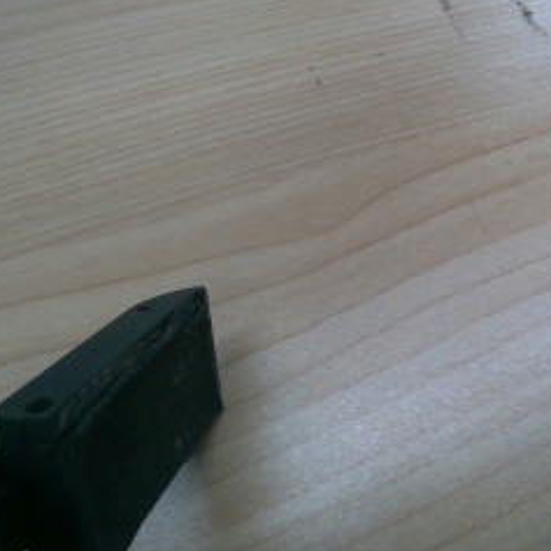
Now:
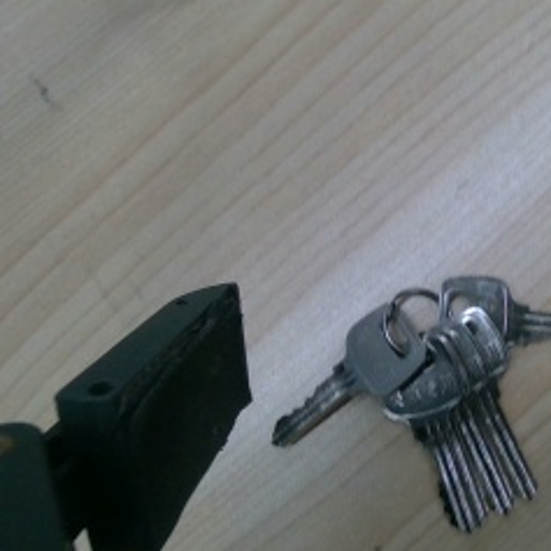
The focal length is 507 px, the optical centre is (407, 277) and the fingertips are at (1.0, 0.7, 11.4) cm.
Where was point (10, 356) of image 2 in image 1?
[418, 274]
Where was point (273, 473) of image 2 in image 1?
out of view
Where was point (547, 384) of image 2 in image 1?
out of view
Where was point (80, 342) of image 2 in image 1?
[532, 290]
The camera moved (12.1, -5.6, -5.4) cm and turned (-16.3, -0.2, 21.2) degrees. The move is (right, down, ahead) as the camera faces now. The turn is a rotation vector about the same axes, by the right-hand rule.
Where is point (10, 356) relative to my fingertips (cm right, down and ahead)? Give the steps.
Match in image 1: (418, 274)
Lens distortion: small
With the camera's turn undone = (418, 274) rotated by (16.3, 0.2, -21.2) degrees = (391, 125)
Disparity in x = 391 − 10 = 381 px
Pixels from centre = 391 − 407 = -16 px
Depth = (focal length × move right − pixels from centre × move ahead) / disparity = (507 × 12.1 − (-16) × (-5.4)) / 381 = (6134.7 − 86.4) / 381 = 6048.3 / 381 = 15.9 cm
Right of the camera ≈ -12.6 cm
Down from the camera ≈ 2.5 cm
From the fingertips = (right, down, depth) − fingertips = (-12.6, 2.5, 15.9) − (1.0, 0.7, 11.4) = (-13.6, 1.8, 4.5) cm
Would the fingertips close on that exact spot? no
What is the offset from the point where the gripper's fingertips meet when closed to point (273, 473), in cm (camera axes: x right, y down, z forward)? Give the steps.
Match in image 1: out of view, so can't triangulate
Estimated depth ≈ 14.2 cm
Right of the camera = (x − centre x) × depth / focal length = (273 − 407) × 14.2 / 507 = -3.8 cm
Down from the camera = (y − centre y) × depth / focal length = (473 − 277) × 14.2 / 507 = 5.5 cm
From the fingertips = (right, down, depth) − fingertips = (-3.8, 5.5, 14.2) − (1.0, 0.7, 11.4) = (-4.8, 4.8, 2.8) cm
Would the fingertips close on that exact spot? no
